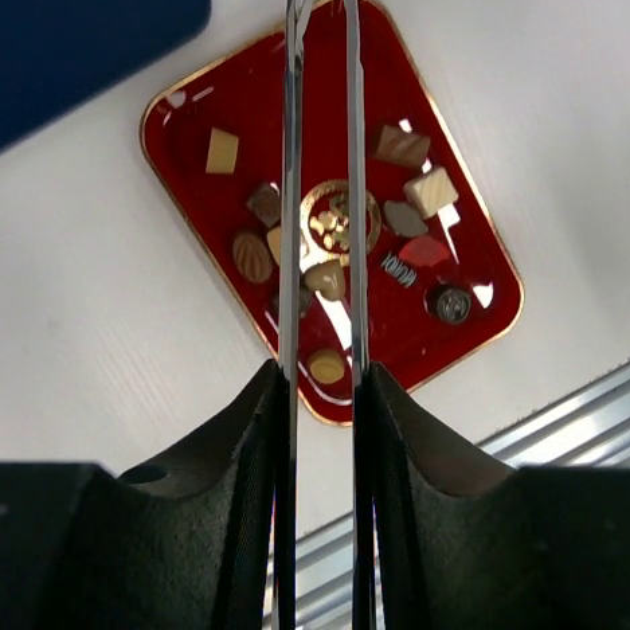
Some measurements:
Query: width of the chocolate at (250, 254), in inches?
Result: About 0.8 inches.
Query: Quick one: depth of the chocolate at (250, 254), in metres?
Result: Estimated at 0.327 metres.
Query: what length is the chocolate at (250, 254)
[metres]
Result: I'd put the chocolate at (250, 254) at 0.032 metres.
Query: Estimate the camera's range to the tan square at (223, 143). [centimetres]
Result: The camera is 31.0 centimetres from the tan square at (223, 143).
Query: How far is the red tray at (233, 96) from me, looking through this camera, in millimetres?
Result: That's 322 millimetres.
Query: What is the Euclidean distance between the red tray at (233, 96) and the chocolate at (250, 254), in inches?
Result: roughly 3.8 inches
